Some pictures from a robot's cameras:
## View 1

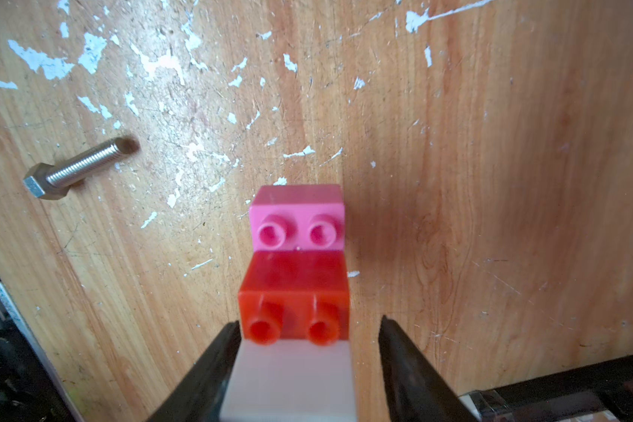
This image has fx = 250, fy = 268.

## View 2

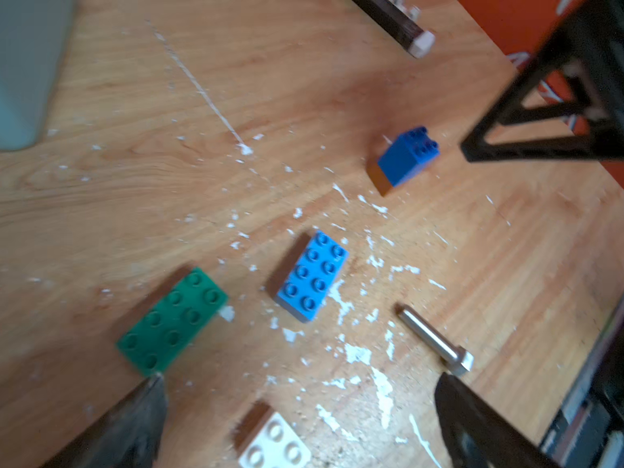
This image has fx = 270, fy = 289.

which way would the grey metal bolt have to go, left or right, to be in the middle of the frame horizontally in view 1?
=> right
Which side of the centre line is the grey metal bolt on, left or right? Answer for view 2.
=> right
